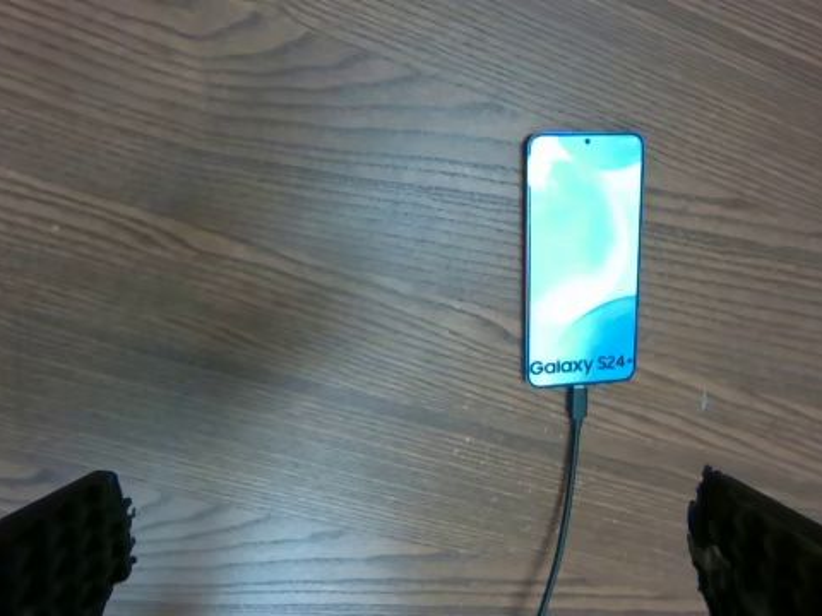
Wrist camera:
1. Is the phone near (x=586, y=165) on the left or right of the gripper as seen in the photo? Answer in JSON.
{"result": "right"}
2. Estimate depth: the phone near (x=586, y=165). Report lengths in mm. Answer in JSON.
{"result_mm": 335}
